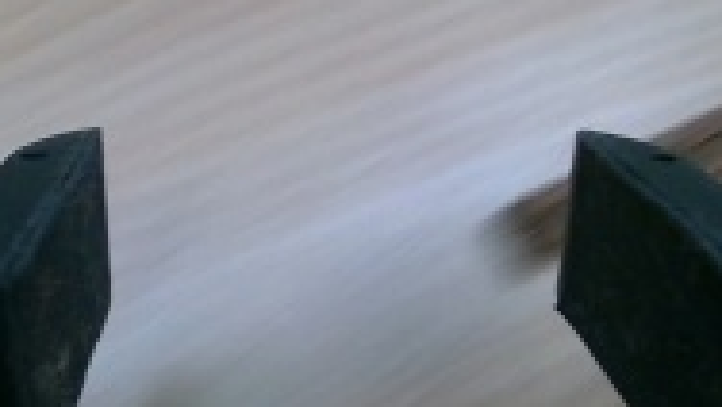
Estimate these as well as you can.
**How far would I have to move to get from the point at (716, 170) to the point at (558, 28) in a straight line? Report lengths in metres. Tell me briefly.**
The Euclidean distance from the point at (716, 170) to the point at (558, 28) measures 0.04 meters.

**What is the depth value of the point at (650, 120)? Report lengths in metres. Tell me briefly.**
Seen from the camera, the point at (650, 120) lies at a depth of 0.15 meters.

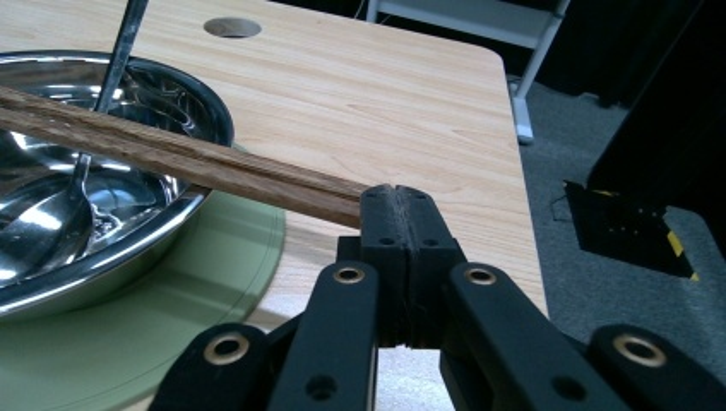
**How far would I have to move to get from the point at (163, 307) to the point at (223, 93) in a straight line? Report lengths in metres. Tell me briefly.**
The Euclidean distance from the point at (163, 307) to the point at (223, 93) measures 0.17 meters.

**What is the depth value of the point at (576, 201)? Report lengths in metres. Tell me briefly.**
Seen from the camera, the point at (576, 201) lies at a depth of 1.23 meters.

